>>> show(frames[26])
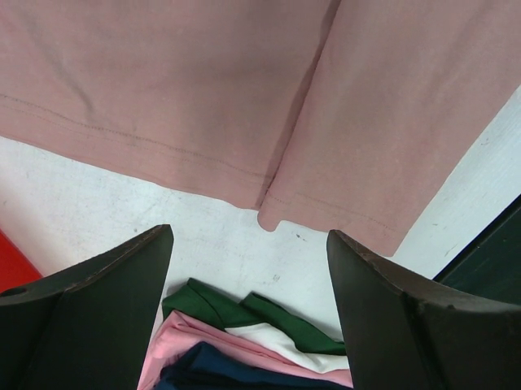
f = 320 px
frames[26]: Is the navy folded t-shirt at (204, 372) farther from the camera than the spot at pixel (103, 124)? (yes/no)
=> Yes.
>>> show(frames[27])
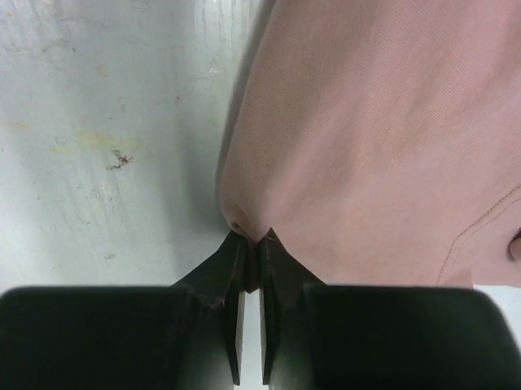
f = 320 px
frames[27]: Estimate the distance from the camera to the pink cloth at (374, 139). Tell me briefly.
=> Close to 5.3 in.
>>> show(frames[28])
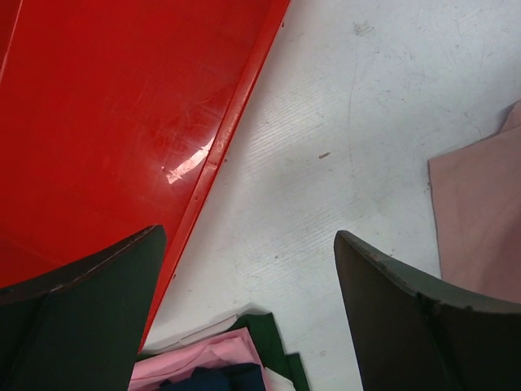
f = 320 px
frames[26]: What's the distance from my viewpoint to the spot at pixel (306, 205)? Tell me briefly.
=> 9.7 in, roughly.
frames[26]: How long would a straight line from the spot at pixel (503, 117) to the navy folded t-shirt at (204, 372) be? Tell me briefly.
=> Best guess: 12.2 in.
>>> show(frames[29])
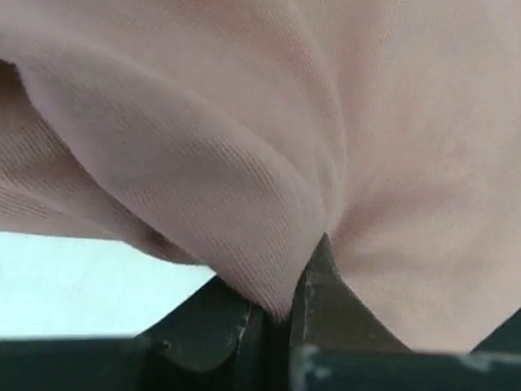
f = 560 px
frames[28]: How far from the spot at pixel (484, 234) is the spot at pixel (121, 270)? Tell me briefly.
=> My estimate is 14.6 in.
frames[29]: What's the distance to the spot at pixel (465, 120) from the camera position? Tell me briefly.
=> The depth is 7.3 in.
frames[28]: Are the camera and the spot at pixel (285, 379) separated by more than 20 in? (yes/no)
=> No.
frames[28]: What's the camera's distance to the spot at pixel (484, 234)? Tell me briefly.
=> I'd estimate 13.3 in.
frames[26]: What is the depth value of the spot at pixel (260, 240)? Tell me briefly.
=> Maybe 10.7 in.
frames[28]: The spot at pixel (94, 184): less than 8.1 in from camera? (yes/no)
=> No.
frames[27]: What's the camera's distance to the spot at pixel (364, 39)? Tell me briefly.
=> Approximately 4.3 in.
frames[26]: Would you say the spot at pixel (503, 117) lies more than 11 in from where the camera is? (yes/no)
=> No.
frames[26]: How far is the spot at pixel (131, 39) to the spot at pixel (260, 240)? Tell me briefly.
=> Best guess: 6.8 in.
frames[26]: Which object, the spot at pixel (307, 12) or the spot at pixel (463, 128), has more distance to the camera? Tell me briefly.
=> Farther: the spot at pixel (463, 128)
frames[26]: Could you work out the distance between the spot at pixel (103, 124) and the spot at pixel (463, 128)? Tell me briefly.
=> I get 9.6 in.
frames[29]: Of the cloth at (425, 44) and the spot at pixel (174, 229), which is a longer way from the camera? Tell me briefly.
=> The cloth at (425, 44) is deeper.
